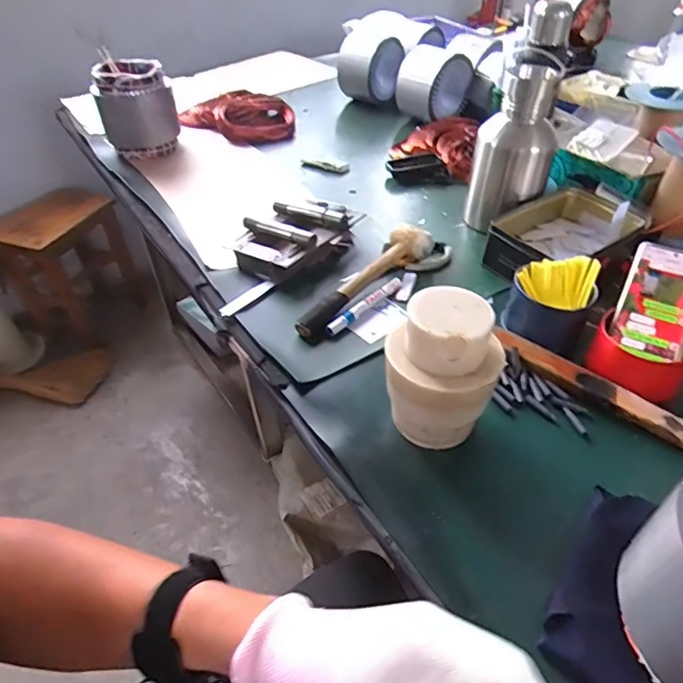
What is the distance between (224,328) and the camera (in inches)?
27.94

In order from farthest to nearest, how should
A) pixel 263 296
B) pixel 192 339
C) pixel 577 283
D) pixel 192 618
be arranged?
pixel 192 339, pixel 263 296, pixel 577 283, pixel 192 618

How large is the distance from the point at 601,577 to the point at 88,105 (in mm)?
1616

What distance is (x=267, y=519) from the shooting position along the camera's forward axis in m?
1.280

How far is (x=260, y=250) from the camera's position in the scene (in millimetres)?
802

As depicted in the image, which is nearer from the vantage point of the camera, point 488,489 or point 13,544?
point 13,544

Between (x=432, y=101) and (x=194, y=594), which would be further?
(x=432, y=101)

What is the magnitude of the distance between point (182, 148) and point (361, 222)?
0.557 metres

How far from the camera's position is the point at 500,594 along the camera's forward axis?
1.389 feet

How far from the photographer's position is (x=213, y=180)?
125.7 cm

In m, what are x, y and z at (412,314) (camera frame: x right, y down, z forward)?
(0.067, -0.025, 0.484)

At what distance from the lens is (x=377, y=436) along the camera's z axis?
56.6 centimetres

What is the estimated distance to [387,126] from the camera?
1250mm

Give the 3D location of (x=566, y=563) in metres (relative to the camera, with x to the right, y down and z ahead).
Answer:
(0.191, 0.189, 0.435)

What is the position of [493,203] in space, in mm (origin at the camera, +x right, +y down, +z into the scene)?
(254, -232, 857)

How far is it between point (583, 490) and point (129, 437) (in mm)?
1288

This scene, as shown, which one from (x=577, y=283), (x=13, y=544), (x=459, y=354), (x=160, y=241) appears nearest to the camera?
(x=13, y=544)

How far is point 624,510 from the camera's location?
18.57 inches

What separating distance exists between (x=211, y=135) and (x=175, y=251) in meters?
0.460

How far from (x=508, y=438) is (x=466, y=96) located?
1010 mm

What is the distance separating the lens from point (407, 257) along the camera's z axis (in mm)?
793

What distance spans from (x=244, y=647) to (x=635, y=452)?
44.6cm

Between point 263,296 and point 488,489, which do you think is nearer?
point 488,489
